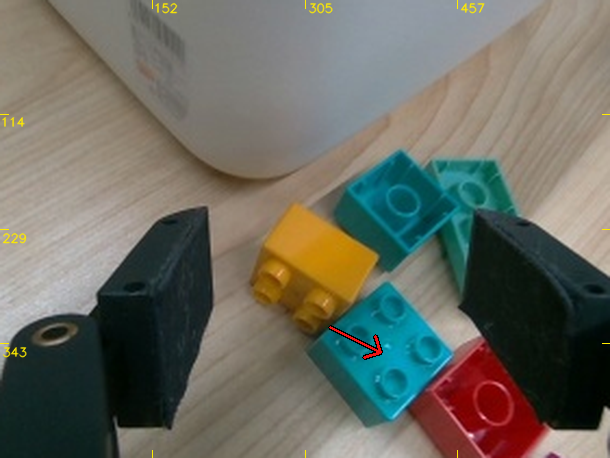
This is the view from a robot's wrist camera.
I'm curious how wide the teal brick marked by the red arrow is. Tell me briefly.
Just about 3.4 centimetres.

